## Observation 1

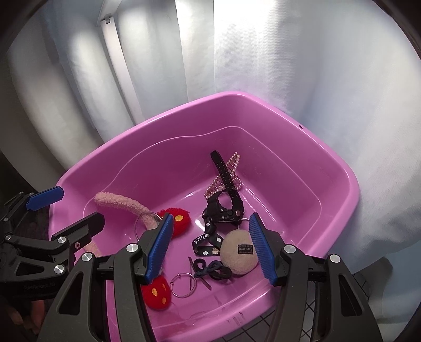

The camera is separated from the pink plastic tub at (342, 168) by 14 cm.
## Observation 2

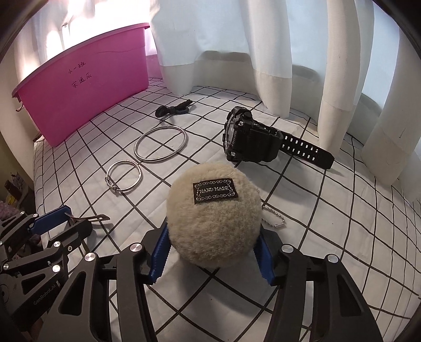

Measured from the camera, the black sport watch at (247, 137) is 13 cm away.
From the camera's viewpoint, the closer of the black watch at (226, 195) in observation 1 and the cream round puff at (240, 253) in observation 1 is the cream round puff.
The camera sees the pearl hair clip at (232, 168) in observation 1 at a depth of 31 cm.
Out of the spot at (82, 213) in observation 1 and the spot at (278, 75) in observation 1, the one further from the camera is the spot at (82, 213) in observation 1.
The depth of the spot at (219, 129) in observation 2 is 21 cm.
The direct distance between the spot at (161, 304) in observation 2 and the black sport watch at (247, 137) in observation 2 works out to 15 cm.
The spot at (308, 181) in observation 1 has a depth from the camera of 19 cm.
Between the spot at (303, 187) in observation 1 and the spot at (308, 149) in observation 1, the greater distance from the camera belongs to the spot at (303, 187) in observation 1.
